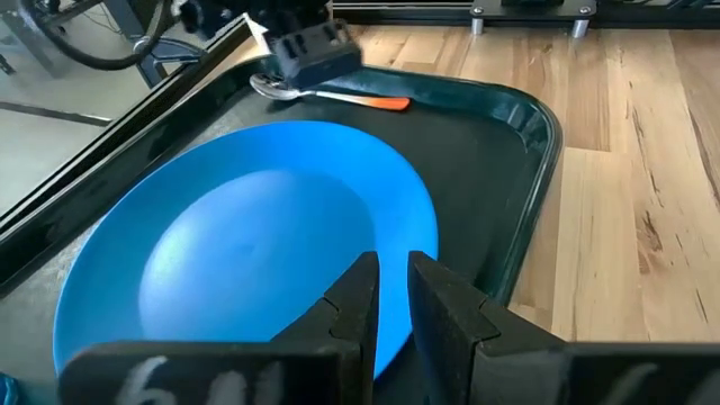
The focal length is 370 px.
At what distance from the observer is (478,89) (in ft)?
1.02

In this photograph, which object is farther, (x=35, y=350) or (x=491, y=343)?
(x=35, y=350)

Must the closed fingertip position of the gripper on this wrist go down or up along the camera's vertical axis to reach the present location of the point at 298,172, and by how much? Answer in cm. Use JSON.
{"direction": "up", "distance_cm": 4.6}

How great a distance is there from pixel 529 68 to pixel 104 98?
289.1 centimetres

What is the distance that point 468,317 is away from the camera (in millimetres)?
67

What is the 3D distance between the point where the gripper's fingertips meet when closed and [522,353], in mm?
64

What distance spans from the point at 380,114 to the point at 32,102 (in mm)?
3313

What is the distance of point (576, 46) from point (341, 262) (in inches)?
13.47

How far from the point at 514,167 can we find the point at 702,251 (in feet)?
0.40

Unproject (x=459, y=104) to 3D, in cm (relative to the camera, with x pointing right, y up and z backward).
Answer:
(8.7, 9.2, -32.8)

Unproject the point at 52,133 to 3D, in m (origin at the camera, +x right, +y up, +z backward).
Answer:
(-1.941, 0.453, -2.254)

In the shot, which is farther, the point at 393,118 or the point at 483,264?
the point at 393,118

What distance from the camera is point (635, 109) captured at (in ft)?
0.99

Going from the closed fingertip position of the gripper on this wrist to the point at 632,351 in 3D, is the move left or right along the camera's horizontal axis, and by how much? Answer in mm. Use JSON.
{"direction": "right", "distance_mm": 17}

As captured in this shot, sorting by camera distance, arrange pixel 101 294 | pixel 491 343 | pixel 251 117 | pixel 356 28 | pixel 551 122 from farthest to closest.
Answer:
1. pixel 356 28
2. pixel 251 117
3. pixel 551 122
4. pixel 101 294
5. pixel 491 343

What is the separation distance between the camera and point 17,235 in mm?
295

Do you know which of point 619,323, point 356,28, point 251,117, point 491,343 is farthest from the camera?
point 356,28

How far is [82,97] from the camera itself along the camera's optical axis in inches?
98.69

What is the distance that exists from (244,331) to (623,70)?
395mm

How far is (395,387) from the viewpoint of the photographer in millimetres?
186

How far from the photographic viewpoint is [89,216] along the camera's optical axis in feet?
1.05

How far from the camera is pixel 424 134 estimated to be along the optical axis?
320mm

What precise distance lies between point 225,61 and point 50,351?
0.37 m

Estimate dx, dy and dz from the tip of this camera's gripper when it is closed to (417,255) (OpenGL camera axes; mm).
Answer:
(5, 5, 8)

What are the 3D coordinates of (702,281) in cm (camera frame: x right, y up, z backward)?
(19.2, -4.3, -20.4)

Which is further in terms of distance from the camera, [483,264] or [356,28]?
[356,28]

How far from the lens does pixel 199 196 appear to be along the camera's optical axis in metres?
0.30
